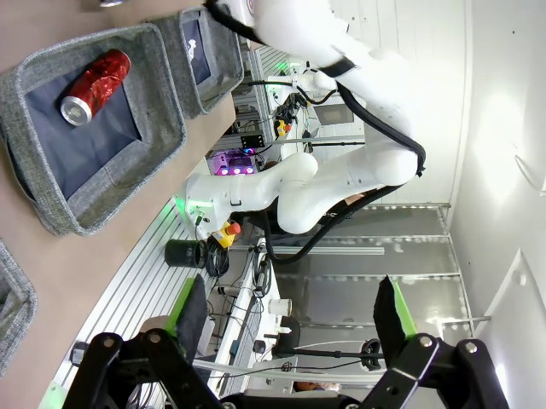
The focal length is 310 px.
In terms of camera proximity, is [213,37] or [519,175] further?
[519,175]

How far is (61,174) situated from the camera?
343 millimetres

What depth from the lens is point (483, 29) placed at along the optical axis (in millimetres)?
2091

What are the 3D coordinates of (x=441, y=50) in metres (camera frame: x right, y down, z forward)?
(1.688, -1.605, 2.557)

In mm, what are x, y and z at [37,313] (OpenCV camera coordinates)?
(-303, 134, 296)

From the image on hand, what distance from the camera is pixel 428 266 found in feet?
10.636

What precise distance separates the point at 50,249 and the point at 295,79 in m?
1.710

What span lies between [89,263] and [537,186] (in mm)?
2512

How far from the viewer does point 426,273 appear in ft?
10.404

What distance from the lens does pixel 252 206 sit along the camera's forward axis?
896 mm

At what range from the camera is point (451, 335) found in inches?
103.91

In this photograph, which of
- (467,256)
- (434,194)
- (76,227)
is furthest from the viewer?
(434,194)

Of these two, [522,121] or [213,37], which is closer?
[213,37]

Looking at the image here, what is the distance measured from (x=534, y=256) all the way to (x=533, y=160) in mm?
713

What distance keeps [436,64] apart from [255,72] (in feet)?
6.938

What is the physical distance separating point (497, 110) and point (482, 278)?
165.6 cm

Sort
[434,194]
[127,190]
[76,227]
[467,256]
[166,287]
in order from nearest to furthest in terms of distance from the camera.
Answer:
1. [76,227]
2. [127,190]
3. [166,287]
4. [467,256]
5. [434,194]

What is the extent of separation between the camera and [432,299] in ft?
9.732

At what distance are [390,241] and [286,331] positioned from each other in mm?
2484

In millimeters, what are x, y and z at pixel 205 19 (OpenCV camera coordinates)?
(-182, -488, 684)

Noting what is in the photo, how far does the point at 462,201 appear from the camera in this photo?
3207 mm

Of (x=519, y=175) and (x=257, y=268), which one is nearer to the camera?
(x=257, y=268)

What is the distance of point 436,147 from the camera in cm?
322.1
